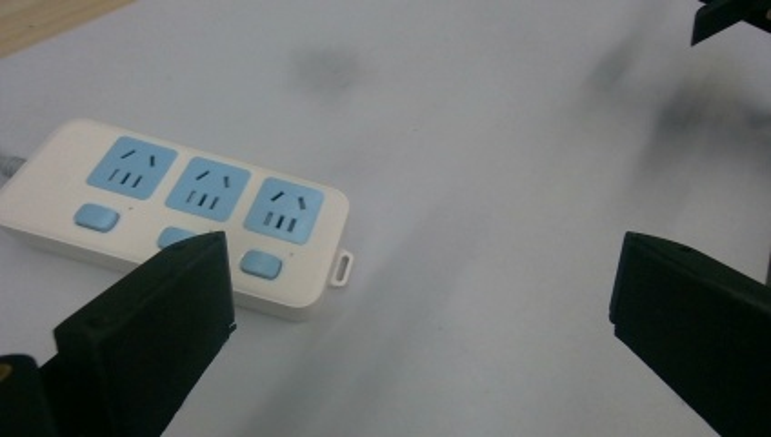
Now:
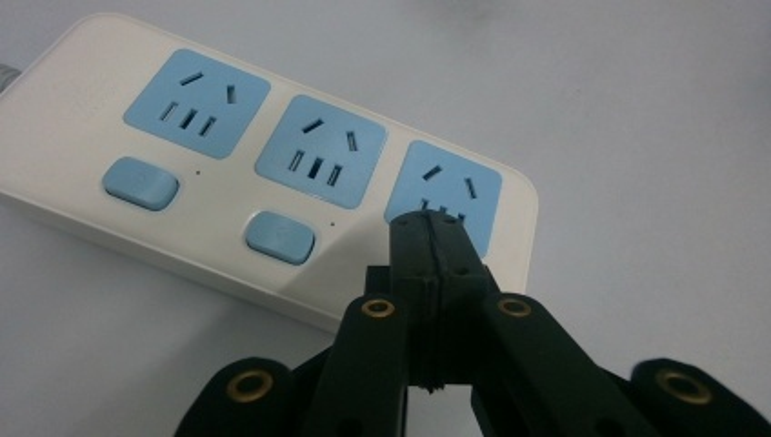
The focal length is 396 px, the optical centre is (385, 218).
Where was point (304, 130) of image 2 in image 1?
[197, 178]
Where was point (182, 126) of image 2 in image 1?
[122, 183]
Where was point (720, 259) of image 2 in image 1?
[510, 237]
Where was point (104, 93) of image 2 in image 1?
[75, 168]
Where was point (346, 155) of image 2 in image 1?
[222, 190]
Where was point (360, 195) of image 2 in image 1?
[229, 213]
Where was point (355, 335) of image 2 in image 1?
on the gripper
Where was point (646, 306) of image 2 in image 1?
[448, 272]
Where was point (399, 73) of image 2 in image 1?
[280, 133]
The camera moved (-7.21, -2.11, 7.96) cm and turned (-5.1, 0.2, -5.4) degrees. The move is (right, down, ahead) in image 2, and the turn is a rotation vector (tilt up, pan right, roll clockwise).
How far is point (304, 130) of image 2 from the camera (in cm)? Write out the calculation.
Same point in image 1: (197, 178)
Lens distortion: small
Corrected for the turn = (197, 178) rotated by (5.1, -0.2, 5.4) degrees = (199, 124)
Shift in x = 199 - 304 = -105 px
Pixels from centre = 199 - 385 = -186 px
Depth = (focal length * move right - pixels from centre * move ahead) / shift = (396 * (-7.21) - (-186) * 7.96) / (-105) = (-2855.16 - (-1480.56)) / (-105) = -1374.6 / (-105) = 13.1 cm
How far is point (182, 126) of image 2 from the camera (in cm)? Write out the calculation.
Same point in image 1: (122, 183)
Lens distortion: small
Corrected for the turn = (122, 183) rotated by (5.1, -0.2, 5.4) degrees = (122, 122)
Shift in x = 122 - 182 = -60 px
Pixels from centre = 122 - 385 = -263 px
Depth = (focal length * move right - pixels from centre * move ahead) / shift = (396 * (-7.21) - (-263) * 7.96) / (-60) = (-2855.16 - (-2093.48)) / (-60) = -761.68 / (-60) = 12.7 cm
